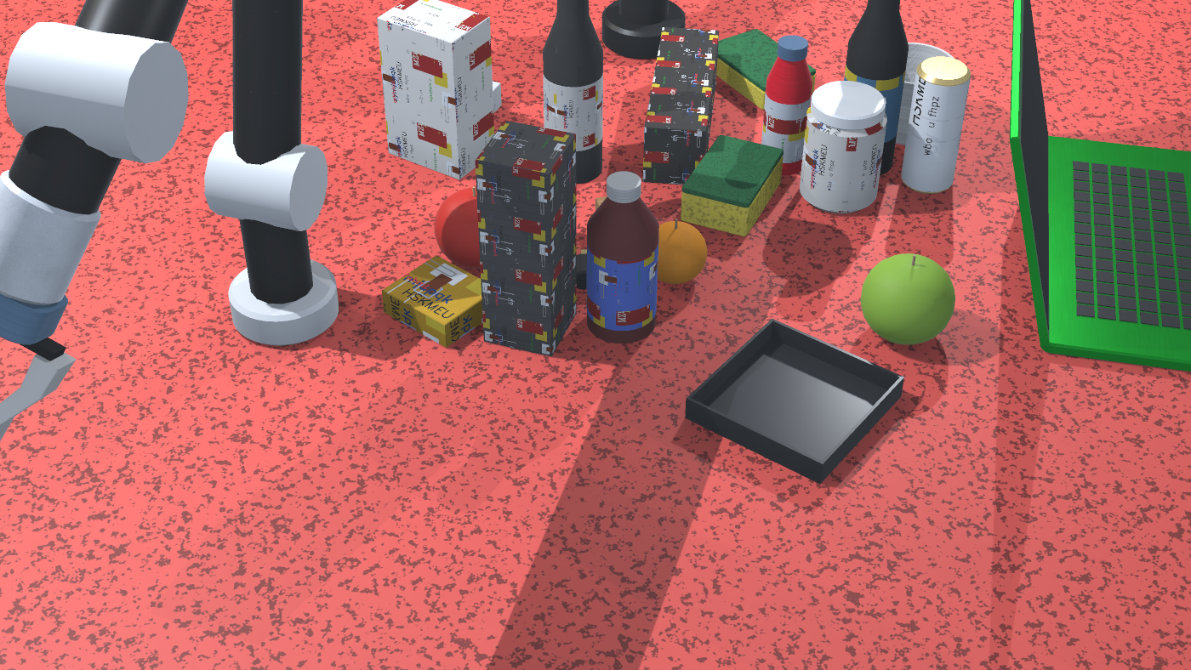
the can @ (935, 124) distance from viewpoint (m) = 1.65
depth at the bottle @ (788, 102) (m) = 1.67
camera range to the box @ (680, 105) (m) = 1.71
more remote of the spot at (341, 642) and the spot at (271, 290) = spot at (271, 290)
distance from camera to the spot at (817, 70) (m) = 1.90
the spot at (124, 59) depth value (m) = 0.98
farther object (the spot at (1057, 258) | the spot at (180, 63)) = spot at (1057, 258)
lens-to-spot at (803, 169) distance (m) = 1.67
